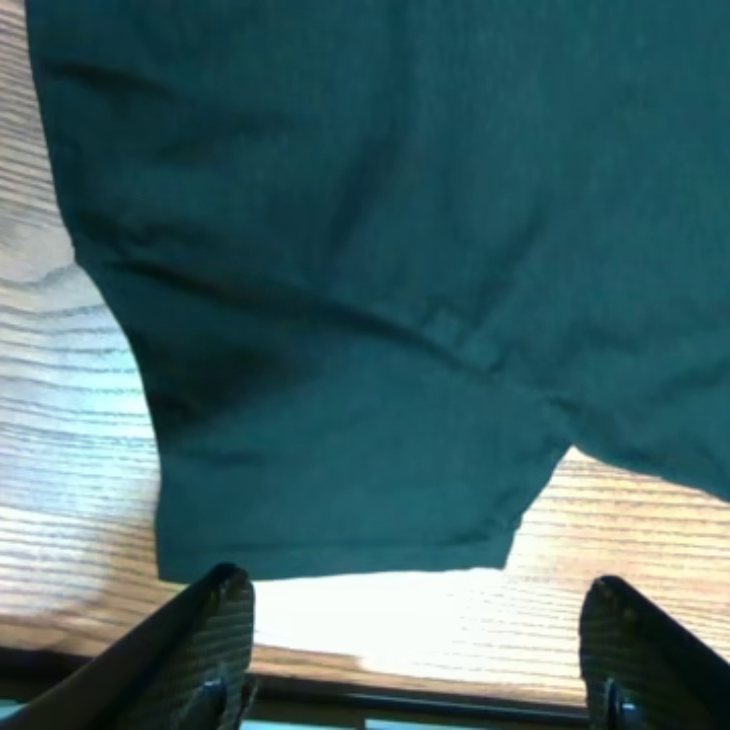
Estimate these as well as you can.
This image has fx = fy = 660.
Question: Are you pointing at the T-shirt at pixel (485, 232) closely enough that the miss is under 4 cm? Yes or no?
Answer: yes

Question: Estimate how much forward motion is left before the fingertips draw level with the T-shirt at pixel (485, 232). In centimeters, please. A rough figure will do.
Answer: Estimated 16 cm.

